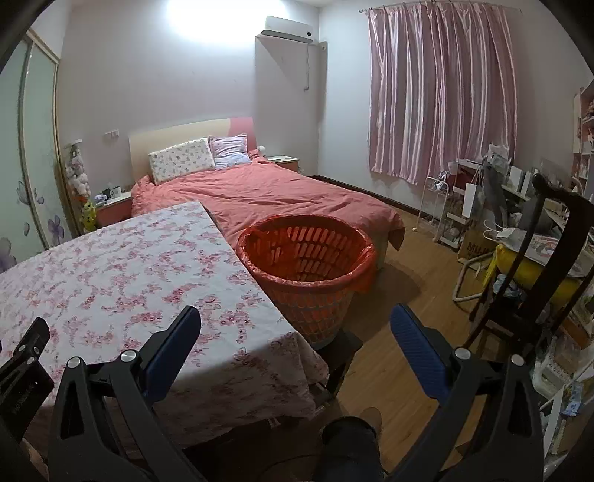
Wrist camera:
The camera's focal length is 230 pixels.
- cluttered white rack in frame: yes
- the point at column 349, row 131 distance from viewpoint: 9 ft
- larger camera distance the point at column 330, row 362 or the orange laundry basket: the orange laundry basket
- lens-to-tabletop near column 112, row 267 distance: 1 ft
